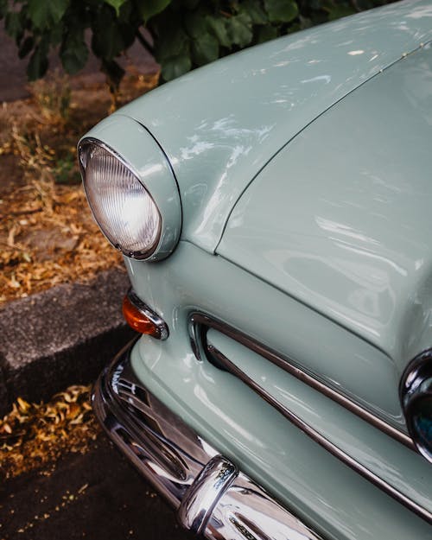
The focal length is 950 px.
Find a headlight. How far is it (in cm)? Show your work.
Pixel: (130, 189)
Edges: (108, 122), (156, 258)
Span in the image = √((156 − 108)² + (258 − 122)²) = 144 px
Actual span ≈ 19.8 cm
Depth = focal length × actual span / span in the image = 950 × 19.8 / 144 = 130.6 cm
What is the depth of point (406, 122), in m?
1.277
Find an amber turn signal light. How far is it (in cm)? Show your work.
Pixel: (142, 317)
Edges: (123, 299), (165, 339)
Span in the image = √((165 − 123)² + (339 − 299)²) = 58 px
Actual span ≈ 8.5 cm
Depth = focal length × actual span / span in the image = 950 × 8.5 / 58 = 139.2 cm
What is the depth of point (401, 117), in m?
1.286
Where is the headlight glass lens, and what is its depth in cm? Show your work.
Pixel: (119, 201)
Edges: (85, 142), (149, 255)
Span in the image = √((149 − 85)² + (255 − 142)²) = 130 px
Actual span ≈ 17.9 cm
Depth = focal length × actual span / span in the image = 950 × 17.9 / 130 = 130.8 cm
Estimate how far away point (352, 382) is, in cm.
114.6
